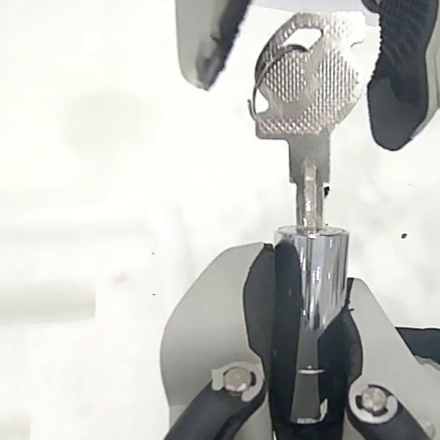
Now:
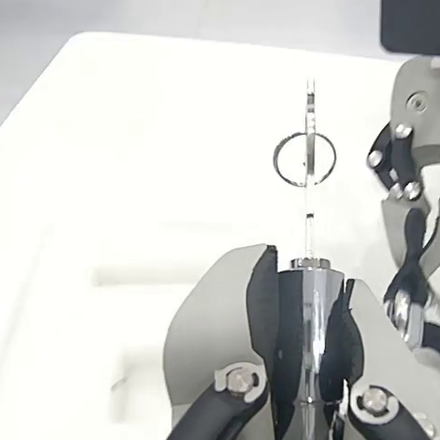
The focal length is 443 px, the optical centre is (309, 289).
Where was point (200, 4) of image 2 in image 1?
out of view
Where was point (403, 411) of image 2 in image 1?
on the gripper
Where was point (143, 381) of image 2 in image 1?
out of view
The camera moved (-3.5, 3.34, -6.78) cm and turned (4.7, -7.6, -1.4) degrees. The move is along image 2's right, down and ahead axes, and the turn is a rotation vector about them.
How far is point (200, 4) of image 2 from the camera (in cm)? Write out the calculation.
In image 1: out of view, so can't triangulate
Depth by eye ≈ 224.9 cm
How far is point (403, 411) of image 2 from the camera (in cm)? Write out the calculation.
In image 1: it moves with the camera, so can't triangulate
Depth by eye ≈ 8.5 cm
